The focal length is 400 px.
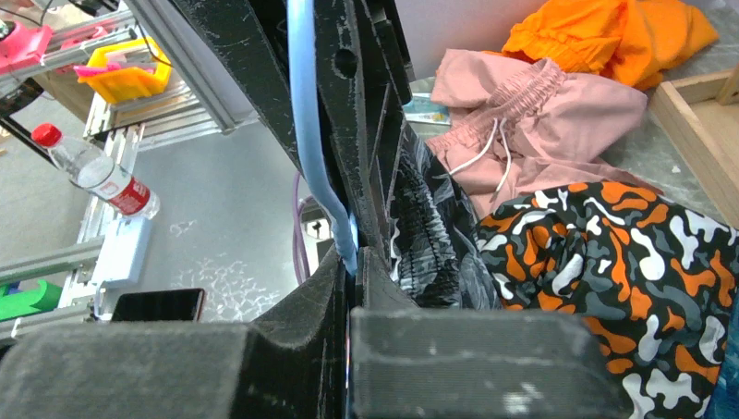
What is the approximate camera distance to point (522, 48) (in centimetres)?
66.0

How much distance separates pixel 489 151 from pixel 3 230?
2.33 meters

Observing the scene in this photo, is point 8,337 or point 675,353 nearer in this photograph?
point 675,353

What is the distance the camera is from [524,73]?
0.61 metres

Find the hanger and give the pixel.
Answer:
[306,94]

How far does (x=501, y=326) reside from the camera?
0.107 ft

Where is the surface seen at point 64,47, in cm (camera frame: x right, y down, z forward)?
(-82.8, -43.8, 107.7)

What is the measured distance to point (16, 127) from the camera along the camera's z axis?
4.565 ft

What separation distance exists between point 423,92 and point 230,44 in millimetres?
693

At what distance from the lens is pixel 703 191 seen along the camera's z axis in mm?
567

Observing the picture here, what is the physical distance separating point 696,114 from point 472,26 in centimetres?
39.9

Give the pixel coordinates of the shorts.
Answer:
(433, 233)

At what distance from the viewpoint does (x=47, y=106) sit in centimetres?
223.0

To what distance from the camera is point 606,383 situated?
30 millimetres

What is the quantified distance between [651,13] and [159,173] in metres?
0.95

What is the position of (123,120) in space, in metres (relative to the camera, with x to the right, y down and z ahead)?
(-0.563, -0.203, 0.911)

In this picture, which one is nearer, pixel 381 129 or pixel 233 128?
pixel 381 129

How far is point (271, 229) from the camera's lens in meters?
0.68

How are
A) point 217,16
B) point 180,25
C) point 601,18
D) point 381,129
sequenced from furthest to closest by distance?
1. point 180,25
2. point 601,18
3. point 381,129
4. point 217,16
